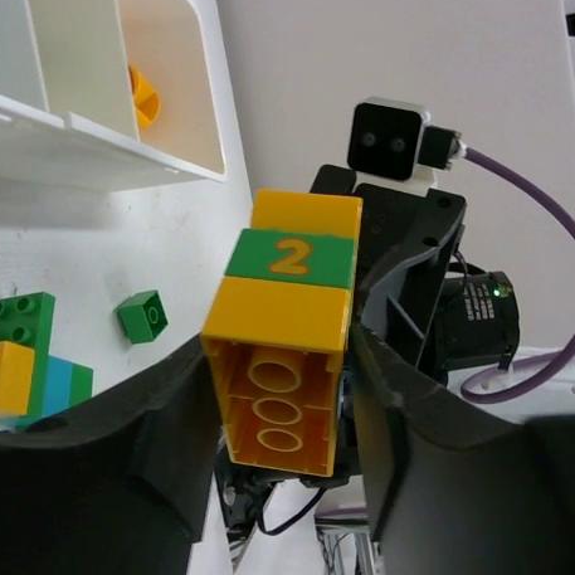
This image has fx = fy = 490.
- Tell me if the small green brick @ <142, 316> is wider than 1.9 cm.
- yep
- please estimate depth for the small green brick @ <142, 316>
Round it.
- about 37 cm
